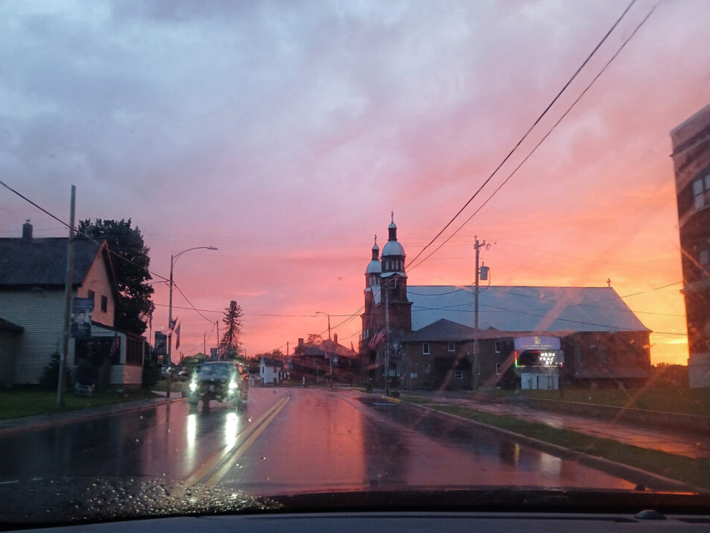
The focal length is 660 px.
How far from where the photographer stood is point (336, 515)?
4.38m

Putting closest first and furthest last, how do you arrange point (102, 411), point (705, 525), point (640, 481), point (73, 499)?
point (705, 525) → point (73, 499) → point (640, 481) → point (102, 411)

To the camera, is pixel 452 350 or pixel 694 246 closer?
pixel 694 246

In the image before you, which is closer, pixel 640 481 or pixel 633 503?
pixel 633 503

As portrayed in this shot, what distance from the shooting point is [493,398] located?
32.5m

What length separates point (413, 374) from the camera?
65.9m

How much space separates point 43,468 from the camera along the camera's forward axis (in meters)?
10.7

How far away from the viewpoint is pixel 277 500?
483 centimetres

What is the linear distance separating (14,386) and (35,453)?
79.7 ft

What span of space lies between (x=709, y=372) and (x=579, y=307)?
41044 millimetres

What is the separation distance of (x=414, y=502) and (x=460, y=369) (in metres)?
62.9

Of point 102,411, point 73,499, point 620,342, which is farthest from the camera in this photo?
point 620,342

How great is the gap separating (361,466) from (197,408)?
62.3 feet

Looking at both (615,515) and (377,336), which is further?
(377,336)

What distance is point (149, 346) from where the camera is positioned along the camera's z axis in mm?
50240

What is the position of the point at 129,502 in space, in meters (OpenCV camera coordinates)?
(-1.75, 1.83, 5.14)

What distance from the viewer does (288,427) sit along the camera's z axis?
17975 mm

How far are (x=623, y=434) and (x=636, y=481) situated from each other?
6.41m

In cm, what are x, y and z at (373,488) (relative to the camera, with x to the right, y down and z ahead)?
(14, 175, 521)

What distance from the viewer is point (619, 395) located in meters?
29.2

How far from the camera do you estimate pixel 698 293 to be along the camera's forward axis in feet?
92.7

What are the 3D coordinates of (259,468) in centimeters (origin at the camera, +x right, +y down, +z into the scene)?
(-148, 316, 1034)

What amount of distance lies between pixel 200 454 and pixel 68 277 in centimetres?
1497
